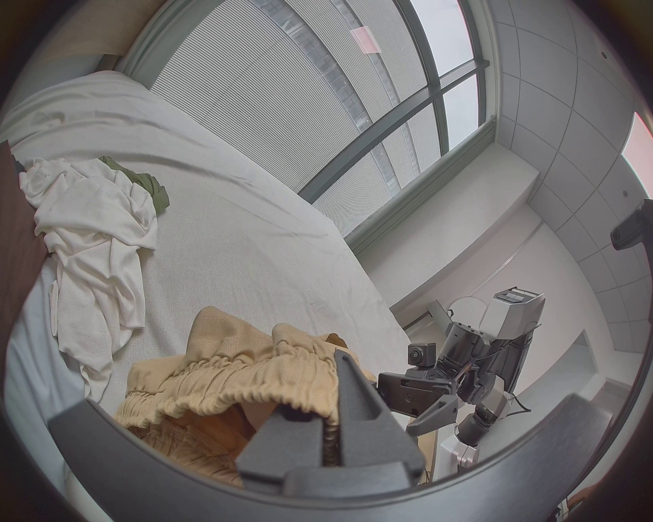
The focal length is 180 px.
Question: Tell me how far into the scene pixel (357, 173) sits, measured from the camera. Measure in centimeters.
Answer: 145

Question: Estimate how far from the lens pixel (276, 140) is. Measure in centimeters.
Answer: 103

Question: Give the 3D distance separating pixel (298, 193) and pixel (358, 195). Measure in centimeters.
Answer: 60

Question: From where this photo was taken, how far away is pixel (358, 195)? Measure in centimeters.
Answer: 165

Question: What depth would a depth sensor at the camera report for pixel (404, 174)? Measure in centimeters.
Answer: 167

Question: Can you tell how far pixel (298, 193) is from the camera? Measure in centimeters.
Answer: 146

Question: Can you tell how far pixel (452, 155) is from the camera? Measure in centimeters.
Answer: 152

